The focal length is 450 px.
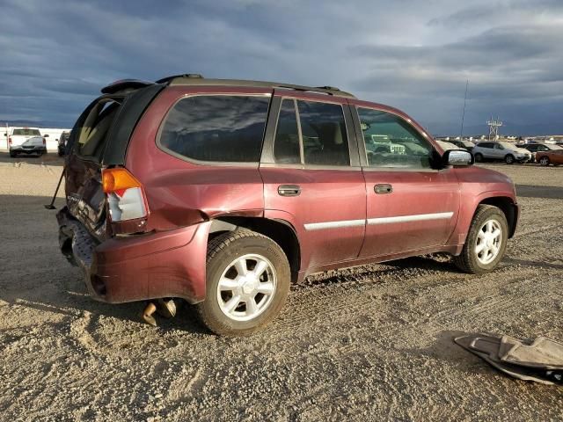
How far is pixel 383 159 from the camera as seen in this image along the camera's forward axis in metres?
4.12

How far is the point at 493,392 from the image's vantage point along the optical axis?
2.68 m

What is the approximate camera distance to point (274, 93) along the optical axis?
3.60 meters

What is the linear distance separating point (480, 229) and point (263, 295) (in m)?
2.71

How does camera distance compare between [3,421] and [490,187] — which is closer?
[3,421]

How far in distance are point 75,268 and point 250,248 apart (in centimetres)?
255

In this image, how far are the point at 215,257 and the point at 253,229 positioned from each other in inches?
18.4

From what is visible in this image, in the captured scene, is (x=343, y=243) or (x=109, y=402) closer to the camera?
(x=109, y=402)

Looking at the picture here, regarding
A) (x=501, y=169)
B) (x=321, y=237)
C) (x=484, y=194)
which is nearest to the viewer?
(x=321, y=237)

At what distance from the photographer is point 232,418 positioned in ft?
7.90

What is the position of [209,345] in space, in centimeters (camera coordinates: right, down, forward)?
(-50, 95, 320)

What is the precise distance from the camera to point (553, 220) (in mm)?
8539

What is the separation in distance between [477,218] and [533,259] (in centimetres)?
136

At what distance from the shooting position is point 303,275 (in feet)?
12.0

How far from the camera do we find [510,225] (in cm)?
532

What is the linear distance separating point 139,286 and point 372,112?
2.57 meters

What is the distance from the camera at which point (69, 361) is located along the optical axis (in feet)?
9.62

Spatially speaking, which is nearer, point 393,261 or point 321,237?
point 321,237

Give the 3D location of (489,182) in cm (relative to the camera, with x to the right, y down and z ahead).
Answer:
(224, -31, 490)

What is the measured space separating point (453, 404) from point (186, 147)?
7.58 feet

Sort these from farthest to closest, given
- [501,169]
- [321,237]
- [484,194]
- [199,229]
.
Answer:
[501,169]
[484,194]
[321,237]
[199,229]

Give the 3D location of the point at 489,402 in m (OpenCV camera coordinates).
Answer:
(1.18, 1.09, 2.59)

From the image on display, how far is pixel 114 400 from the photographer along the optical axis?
2539 mm
